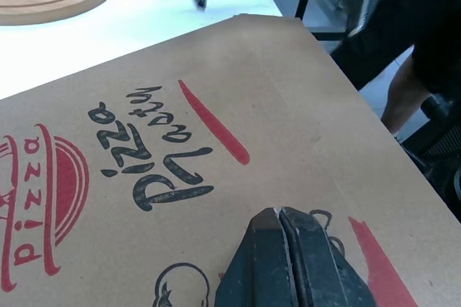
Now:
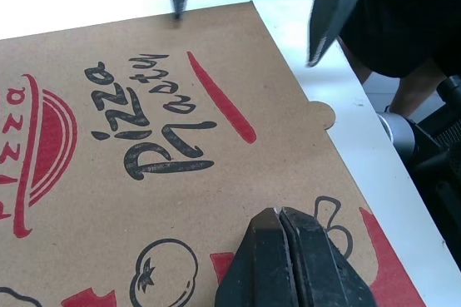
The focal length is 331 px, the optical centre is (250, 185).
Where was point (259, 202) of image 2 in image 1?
hidden
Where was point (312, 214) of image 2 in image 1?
hidden
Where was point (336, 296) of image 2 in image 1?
on the gripper
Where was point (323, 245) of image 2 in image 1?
on the gripper
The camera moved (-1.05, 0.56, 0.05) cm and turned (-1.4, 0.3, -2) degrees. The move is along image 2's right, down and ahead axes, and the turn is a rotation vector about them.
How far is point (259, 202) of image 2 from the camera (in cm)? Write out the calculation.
Same point in image 1: hidden, so can't triangulate
Estimated depth ≈ 11.2 cm
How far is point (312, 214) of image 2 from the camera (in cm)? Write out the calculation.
Same point in image 1: hidden, so can't triangulate
Estimated depth ≈ 11.2 cm
